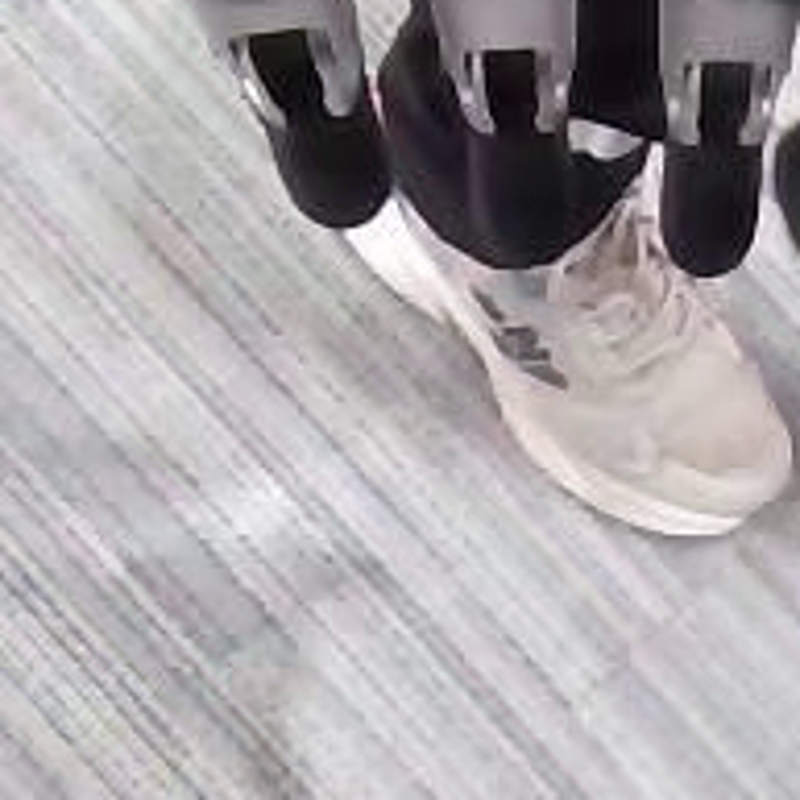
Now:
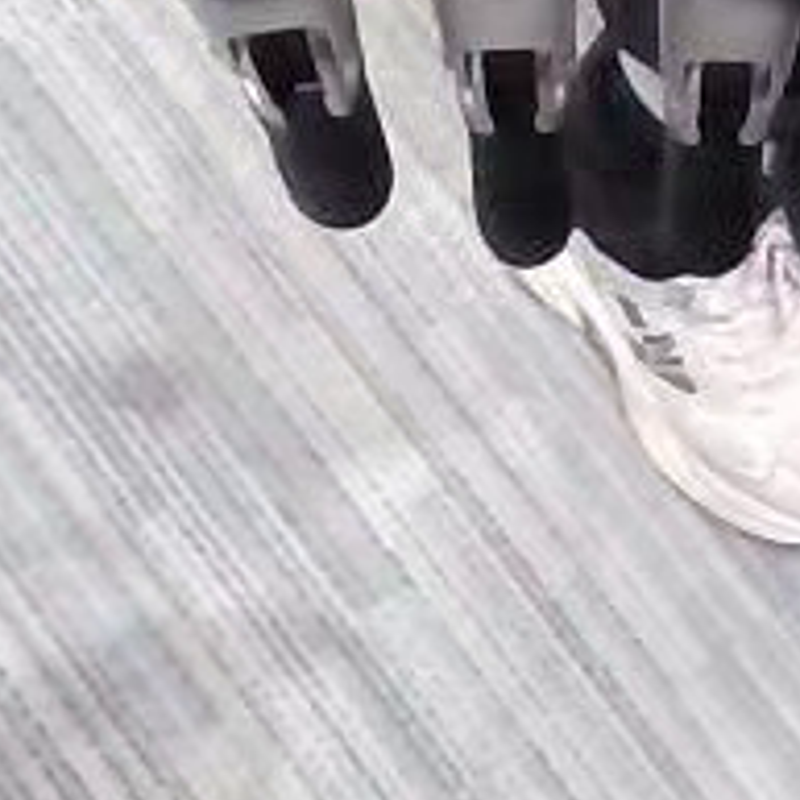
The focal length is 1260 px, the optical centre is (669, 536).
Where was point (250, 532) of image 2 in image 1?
[87, 584]
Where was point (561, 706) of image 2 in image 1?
[445, 740]
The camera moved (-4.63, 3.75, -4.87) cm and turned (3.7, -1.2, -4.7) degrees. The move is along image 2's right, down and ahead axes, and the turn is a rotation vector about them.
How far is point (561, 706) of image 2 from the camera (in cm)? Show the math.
Same point in image 1: (445, 740)
Lens distortion: small
With the camera's turn undone = (445, 740) rotated by (-3.7, 1.2, 4.7) degrees = (450, 805)
Shift in x = 450 - 561 = -111 px
Pixels from centre = 450 - 669 = -219 px
Depth = (focal length * move right - pixels from centre * move ahead) / shift = (1260 * (-4.63) - (-219) * (-4.87)) / (-111) = (-5833.8 - 1066.53) / (-111) = -6900.33 / (-111) = 62.2 cm
